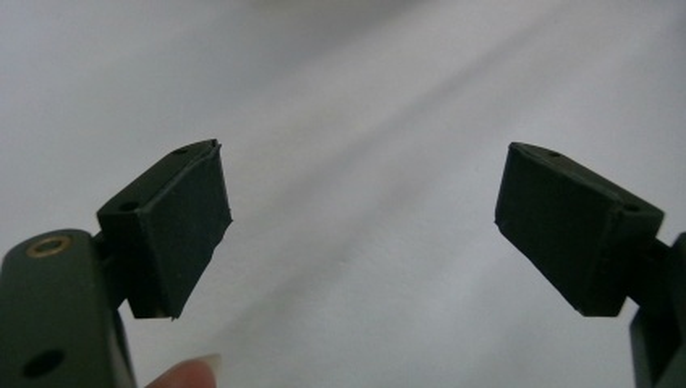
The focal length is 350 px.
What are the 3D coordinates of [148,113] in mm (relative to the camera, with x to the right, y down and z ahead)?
(-106, -44, 190)

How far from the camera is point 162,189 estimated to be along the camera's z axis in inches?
2.91

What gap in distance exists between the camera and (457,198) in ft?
0.554

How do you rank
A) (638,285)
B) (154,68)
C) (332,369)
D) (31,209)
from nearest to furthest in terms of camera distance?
(638,285), (332,369), (31,209), (154,68)

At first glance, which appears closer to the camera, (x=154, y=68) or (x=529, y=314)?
(x=529, y=314)

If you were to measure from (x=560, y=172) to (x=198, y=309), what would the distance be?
5.43 inches

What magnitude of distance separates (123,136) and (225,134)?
54mm

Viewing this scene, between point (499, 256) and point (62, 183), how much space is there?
210 mm

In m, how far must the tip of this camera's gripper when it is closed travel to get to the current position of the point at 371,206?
0.061

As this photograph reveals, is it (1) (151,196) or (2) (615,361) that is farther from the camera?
(2) (615,361)

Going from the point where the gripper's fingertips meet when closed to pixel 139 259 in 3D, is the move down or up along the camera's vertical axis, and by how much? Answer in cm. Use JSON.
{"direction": "down", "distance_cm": 1.8}

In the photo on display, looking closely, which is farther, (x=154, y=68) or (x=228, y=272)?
(x=154, y=68)

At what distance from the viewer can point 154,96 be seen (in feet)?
0.643

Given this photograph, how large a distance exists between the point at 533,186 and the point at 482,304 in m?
0.075

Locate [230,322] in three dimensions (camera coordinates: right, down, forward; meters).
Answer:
(-0.046, 0.052, 0.143)

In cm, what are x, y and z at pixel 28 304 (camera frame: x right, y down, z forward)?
(-5.0, 1.7, 5.5)

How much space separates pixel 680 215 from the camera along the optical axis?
0.543ft

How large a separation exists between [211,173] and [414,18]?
0.190 metres

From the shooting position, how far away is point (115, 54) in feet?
0.690

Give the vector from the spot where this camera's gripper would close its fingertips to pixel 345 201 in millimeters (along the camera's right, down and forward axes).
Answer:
(-4, 8, 60)

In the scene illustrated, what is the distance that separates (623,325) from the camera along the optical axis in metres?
0.142

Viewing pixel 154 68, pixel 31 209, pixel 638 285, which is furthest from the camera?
pixel 154 68

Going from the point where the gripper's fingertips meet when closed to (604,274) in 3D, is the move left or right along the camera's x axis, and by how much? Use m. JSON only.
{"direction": "right", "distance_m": 0.050}

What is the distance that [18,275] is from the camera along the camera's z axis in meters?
0.061

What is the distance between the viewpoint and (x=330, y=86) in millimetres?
200

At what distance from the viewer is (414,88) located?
0.657 feet
